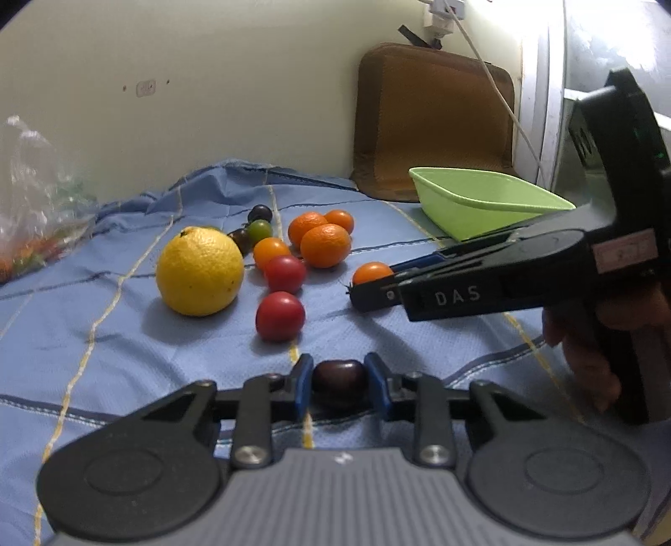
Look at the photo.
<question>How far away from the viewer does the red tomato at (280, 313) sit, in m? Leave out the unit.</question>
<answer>0.184</answer>
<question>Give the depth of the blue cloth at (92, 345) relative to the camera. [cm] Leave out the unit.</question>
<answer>17.4</answer>
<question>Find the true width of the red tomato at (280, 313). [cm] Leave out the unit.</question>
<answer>3.0</answer>
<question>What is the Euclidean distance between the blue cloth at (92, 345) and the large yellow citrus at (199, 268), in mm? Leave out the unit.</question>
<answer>110</answer>
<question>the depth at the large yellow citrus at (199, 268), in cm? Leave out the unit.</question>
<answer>18.7</answer>
